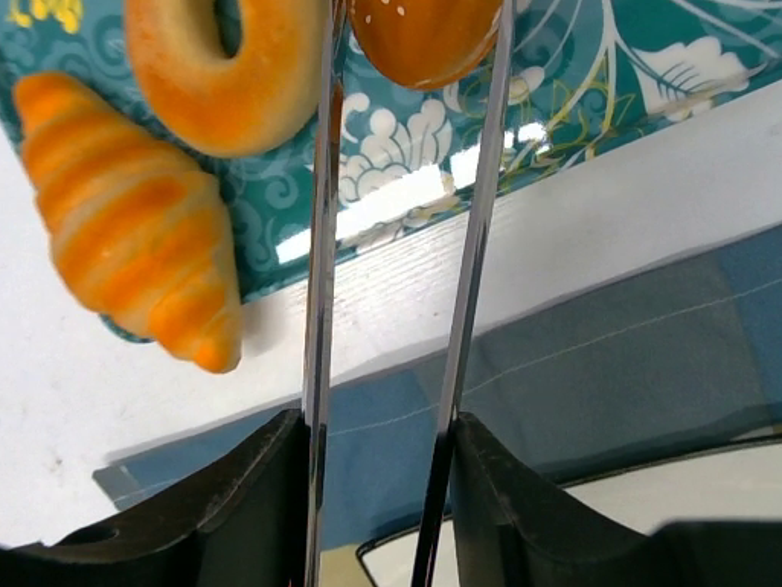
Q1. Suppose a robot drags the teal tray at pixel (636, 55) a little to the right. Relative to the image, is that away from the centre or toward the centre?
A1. Away from the centre

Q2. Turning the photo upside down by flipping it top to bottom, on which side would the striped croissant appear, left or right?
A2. Left

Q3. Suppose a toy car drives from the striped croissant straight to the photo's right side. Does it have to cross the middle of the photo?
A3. Yes

